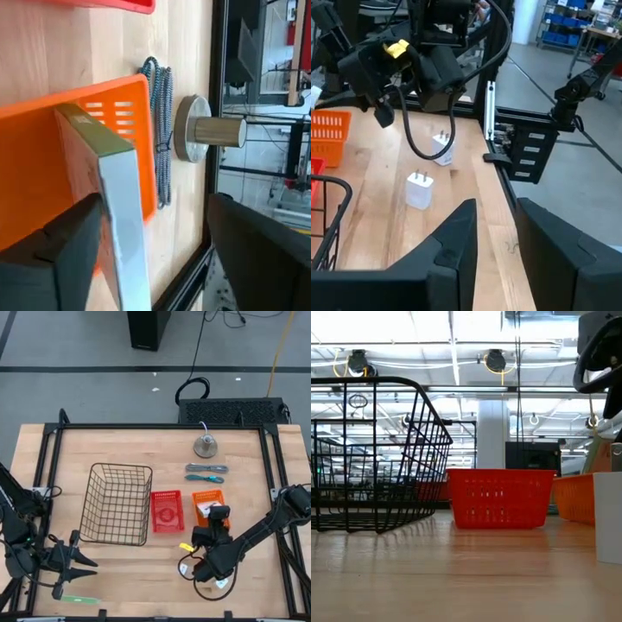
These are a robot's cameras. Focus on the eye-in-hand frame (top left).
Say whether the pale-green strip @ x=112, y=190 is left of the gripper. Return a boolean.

true

